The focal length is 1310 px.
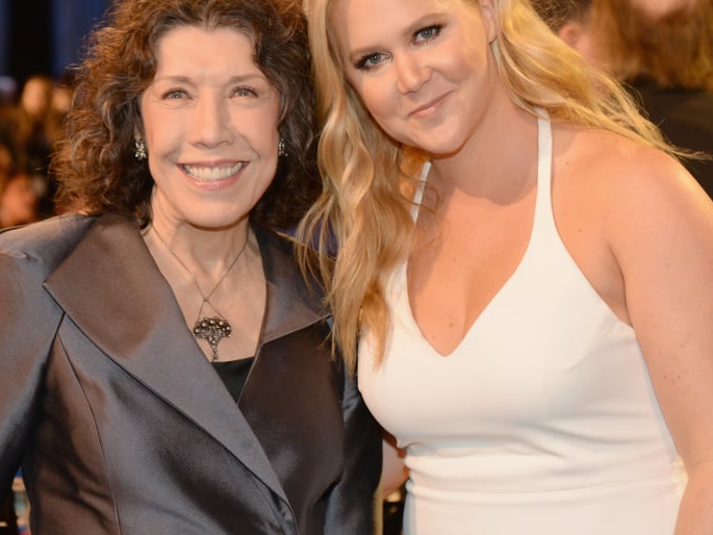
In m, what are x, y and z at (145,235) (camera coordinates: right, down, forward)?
(-0.35, -0.05, 2.16)

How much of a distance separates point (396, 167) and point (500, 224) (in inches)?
13.8

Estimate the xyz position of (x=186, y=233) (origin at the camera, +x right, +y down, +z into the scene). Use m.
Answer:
(-0.28, -0.06, 2.14)

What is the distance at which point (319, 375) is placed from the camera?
6.84 feet

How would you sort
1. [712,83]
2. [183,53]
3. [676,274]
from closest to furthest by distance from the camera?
1. [676,274]
2. [183,53]
3. [712,83]

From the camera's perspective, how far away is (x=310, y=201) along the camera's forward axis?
2.36 metres

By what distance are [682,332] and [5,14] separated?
13.3 meters

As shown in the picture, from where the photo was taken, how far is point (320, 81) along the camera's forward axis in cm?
216

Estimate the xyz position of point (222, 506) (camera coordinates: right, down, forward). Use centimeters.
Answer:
(-20, 35, 192)

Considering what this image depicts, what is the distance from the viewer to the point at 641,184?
178cm

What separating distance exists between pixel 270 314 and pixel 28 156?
21.9ft

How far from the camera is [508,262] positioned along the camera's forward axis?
1.93 metres

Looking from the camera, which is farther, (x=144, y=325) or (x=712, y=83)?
(x=712, y=83)

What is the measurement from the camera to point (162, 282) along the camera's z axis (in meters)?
2.03

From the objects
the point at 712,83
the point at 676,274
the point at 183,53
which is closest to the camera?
the point at 676,274

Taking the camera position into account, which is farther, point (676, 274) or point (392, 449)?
point (392, 449)

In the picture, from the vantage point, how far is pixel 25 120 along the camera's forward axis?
9036mm

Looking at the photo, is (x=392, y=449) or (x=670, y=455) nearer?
(x=670, y=455)

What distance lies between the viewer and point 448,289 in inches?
78.9

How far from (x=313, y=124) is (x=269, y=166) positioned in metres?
0.19

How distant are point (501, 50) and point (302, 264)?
49 centimetres

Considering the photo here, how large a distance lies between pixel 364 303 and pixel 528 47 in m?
0.48

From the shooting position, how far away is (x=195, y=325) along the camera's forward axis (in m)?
2.08
